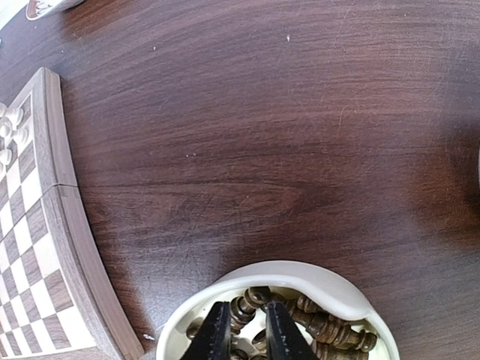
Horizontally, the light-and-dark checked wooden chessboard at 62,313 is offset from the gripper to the left.
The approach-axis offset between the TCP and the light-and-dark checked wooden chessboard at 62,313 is 1.0 inches.
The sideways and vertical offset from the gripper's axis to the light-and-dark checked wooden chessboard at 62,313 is 5.6 inches to the left and 2.6 inches down.
